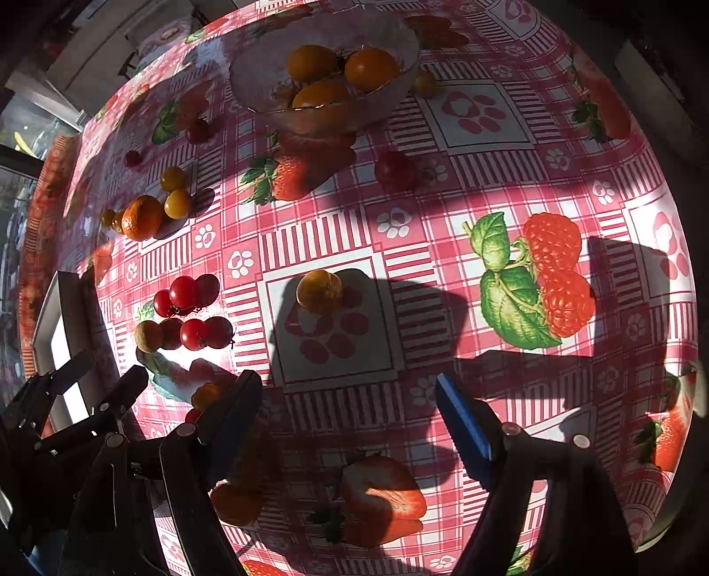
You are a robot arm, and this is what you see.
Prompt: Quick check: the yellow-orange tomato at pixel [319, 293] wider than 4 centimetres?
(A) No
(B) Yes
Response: A

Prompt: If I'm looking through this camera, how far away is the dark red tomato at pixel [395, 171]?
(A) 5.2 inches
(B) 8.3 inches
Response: A

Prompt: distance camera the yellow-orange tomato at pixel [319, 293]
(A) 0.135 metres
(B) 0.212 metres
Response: A

